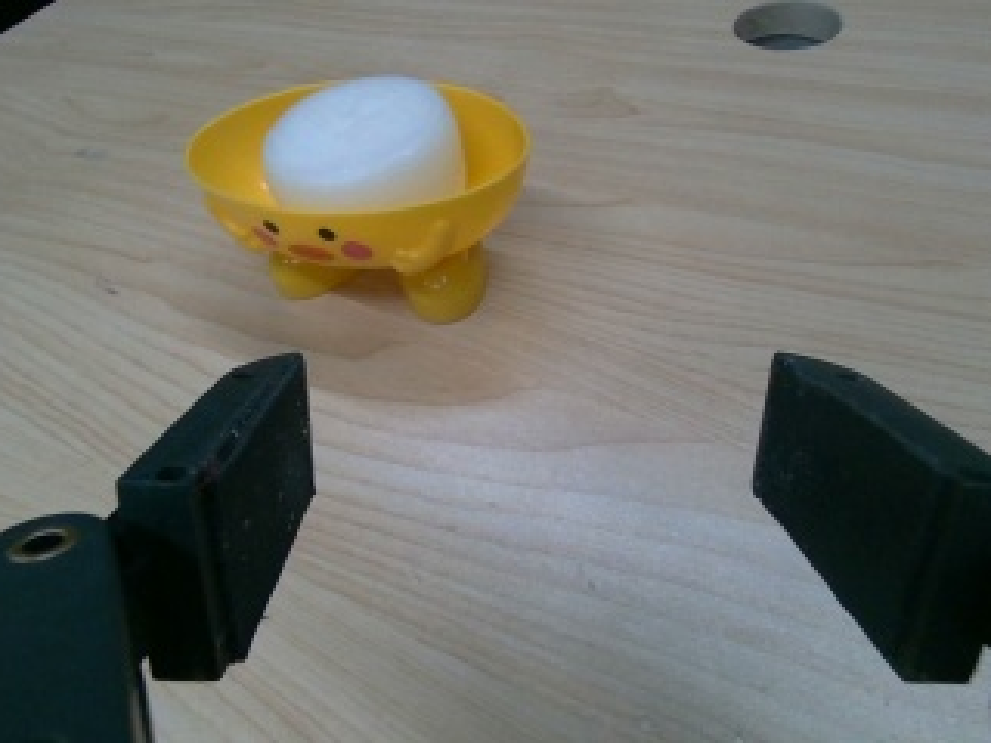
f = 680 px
<question>Is the white ball seen at (x=363, y=143) under 100 millimetres across?</question>
<answer>yes</answer>
<question>As the camera sees it, how much left or right, up or down, and forward or back does the yellow bowl seen at (x=419, y=239) need to travel to get to the white ball seen at (x=363, y=143)? (Unit: millimeters) Count right and up and forward as positive.</question>
<answer>[-17, +30, +2]</answer>
